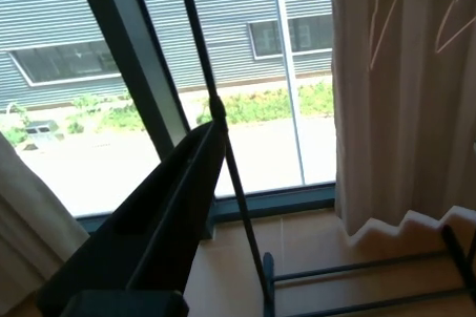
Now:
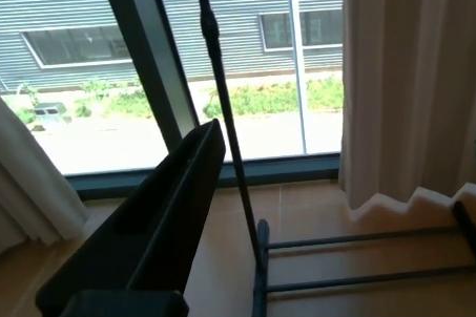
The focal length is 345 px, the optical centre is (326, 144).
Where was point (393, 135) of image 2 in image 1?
[383, 153]
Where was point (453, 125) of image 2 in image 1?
[439, 141]
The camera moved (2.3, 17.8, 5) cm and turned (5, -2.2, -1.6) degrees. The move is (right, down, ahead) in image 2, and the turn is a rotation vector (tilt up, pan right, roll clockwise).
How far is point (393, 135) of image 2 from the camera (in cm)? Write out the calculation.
Same point in image 1: (383, 153)
Lens distortion: small
With the camera's turn undone = (383, 153) rotated by (-5, 2.2, 1.6) degrees = (396, 185)
Disparity in y = 185 - 135 = 50 px
Pixels from centre = 185 - 144 = 41 px
Depth = (focal length * move down - pixels from centre * move ahead) / disparity = (345 * 17.8 - 41 * 5) / 50 = (6141 - 205) / 50 = 5936 / 50 = 118.7 cm
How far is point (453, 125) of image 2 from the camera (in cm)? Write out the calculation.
Same point in image 1: (439, 141)
Lens distortion: small
With the camera's turn undone = (439, 141) rotated by (-5, 2.2, 1.6) degrees = (454, 175)
Disparity in y = 175 - 125 = 50 px
Pixels from centre = 175 - 144 = 31 px
Depth = (focal length * move down - pixels from centre * move ahead) / disparity = (345 * 17.8 - 31 * 5) / 50 = (6141 - 155) / 50 = 5986 / 50 = 119.7 cm
